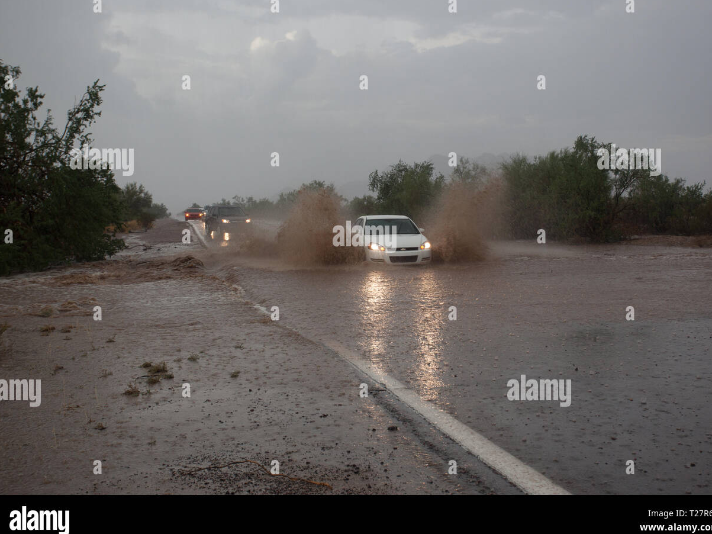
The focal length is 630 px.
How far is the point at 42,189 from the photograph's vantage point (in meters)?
18.9

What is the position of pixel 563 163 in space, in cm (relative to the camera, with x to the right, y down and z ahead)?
(1039, -518, 3137)

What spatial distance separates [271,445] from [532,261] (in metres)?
16.7

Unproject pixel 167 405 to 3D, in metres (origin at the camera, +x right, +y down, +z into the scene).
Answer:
(-1.62, 1.19, 5.45)

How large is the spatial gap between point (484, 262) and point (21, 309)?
1301 cm

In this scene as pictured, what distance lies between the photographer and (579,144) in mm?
30752

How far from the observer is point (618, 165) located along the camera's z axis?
96.0 ft

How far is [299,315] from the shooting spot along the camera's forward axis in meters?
10.4

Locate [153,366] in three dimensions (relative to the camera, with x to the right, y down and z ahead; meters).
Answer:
(-2.18, 1.07, 6.81)

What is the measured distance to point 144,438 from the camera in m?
4.60

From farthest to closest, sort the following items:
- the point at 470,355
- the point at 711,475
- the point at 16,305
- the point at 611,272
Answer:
the point at 611,272, the point at 16,305, the point at 470,355, the point at 711,475

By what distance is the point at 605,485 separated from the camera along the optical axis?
3601 mm

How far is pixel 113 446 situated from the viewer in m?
4.44

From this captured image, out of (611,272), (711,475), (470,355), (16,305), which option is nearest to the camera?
(711,475)

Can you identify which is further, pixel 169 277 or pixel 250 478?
pixel 169 277

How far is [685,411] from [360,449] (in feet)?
8.63

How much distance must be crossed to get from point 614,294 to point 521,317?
10.9 ft

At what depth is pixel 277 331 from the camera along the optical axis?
8957 mm

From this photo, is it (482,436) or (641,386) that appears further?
(641,386)

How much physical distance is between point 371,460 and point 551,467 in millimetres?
1126

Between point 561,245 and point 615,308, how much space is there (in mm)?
18234

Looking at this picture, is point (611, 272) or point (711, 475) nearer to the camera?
point (711, 475)

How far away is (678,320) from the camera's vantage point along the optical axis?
353 inches
